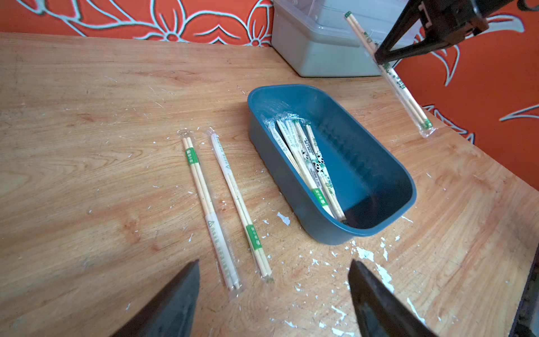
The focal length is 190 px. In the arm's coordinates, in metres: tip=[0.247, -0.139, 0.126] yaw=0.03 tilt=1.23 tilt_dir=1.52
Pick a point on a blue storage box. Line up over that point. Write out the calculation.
Blue storage box: pixel (373, 183)
Going straight down, the gripper lands at: (243, 307)
Offset right in the image ≈ 0.186 m
Offset up in the image ≈ 0.152 m
Image right, in the arm's axes = (cos(yaw), sin(yaw)) = (cos(0.03), sin(0.03)) = (1.000, 0.030)
Image up, in the arm's axes = (-sin(yaw), cos(yaw)) = (-0.030, 1.000)
Move = offset right × image right + offset up × image up = 0.186 × (1.000, 0.030) + 0.152 × (-0.030, 1.000) = (0.181, 0.158) m
Target = tip + move = (0.247, -0.139) + (0.181, 0.158) = (0.428, 0.019) m
Length of the move = √(0.181² + 0.158²) = 0.240 m
Lined up before the move (within 0.02 m)? 0.240 ≥ 0.02, so no
